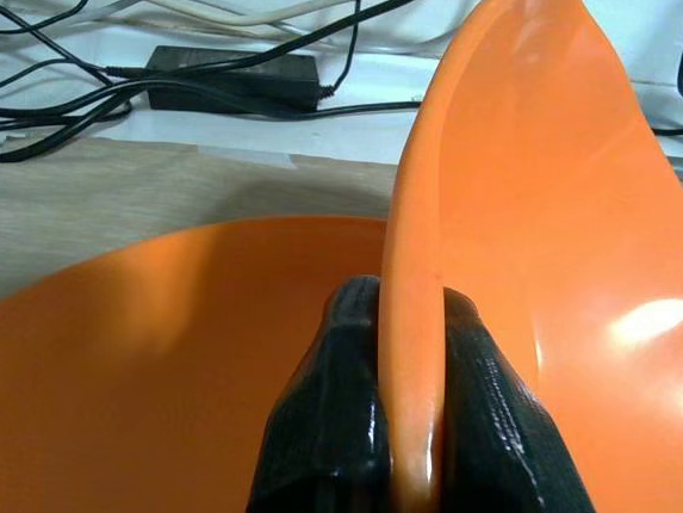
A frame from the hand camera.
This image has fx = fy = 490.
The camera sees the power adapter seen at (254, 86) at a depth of 38.4 centimeters.
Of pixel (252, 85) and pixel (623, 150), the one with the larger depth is pixel (252, 85).
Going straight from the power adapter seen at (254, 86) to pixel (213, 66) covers 3.3 centimeters.
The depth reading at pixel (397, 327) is 6.4 centimeters.
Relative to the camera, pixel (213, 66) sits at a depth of 37.4 centimeters.
